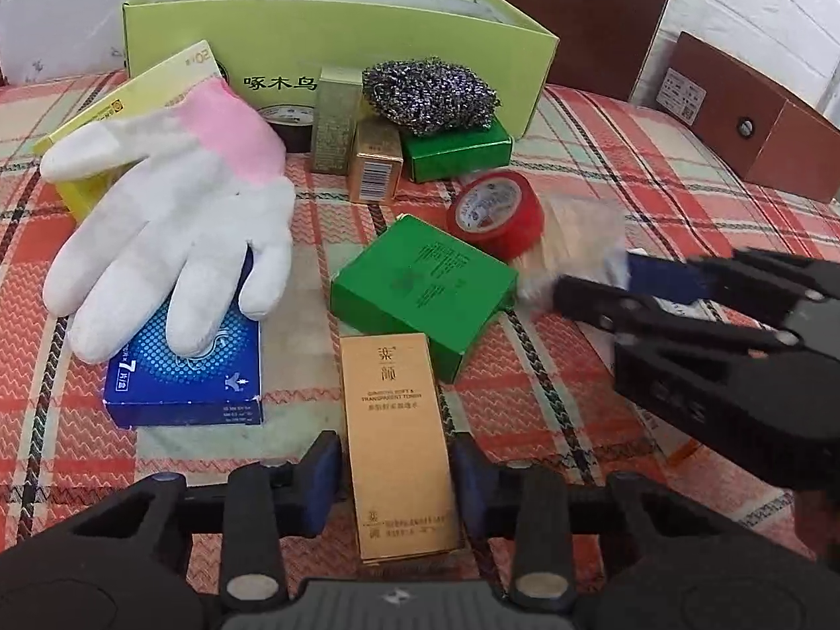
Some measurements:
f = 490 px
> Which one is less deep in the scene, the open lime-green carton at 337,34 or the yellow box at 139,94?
the yellow box
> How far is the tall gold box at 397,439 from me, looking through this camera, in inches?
5.5in
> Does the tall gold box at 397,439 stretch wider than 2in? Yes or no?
no
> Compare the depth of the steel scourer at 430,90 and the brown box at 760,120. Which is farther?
the brown box
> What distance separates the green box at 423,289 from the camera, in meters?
0.194m
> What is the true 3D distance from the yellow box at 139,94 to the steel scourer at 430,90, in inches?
6.0in
